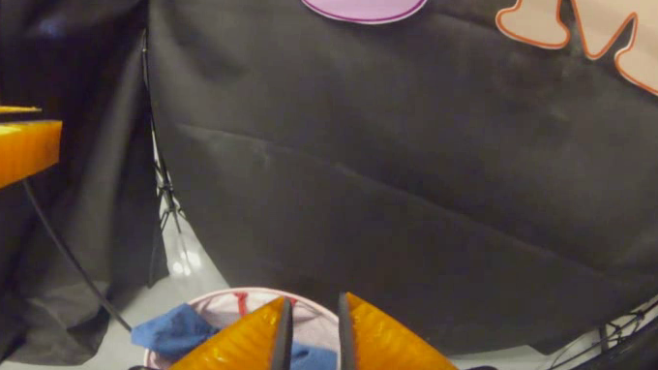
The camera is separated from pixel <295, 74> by 48.2 cm.
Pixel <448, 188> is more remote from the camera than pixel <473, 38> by 12.9 cm.
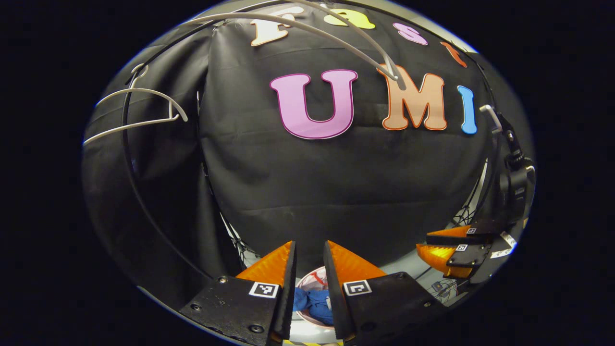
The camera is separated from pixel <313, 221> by 59.6 cm.
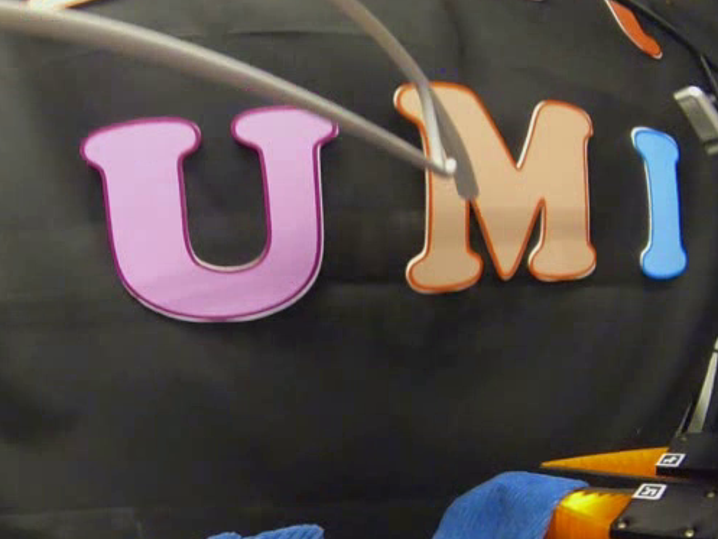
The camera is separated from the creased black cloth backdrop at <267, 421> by 51.9 cm.
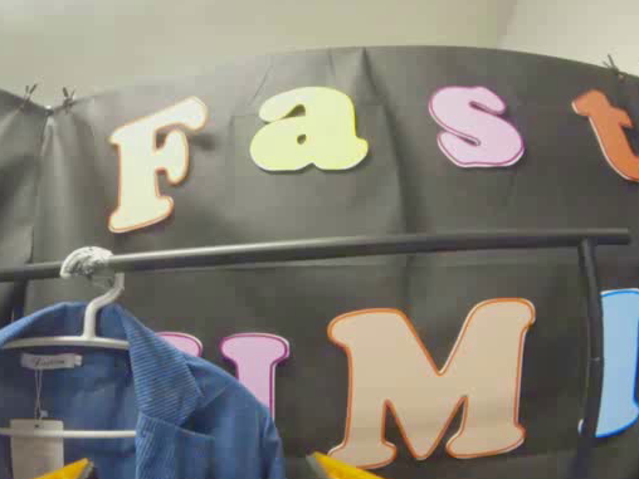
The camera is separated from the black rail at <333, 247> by 32.4 cm.
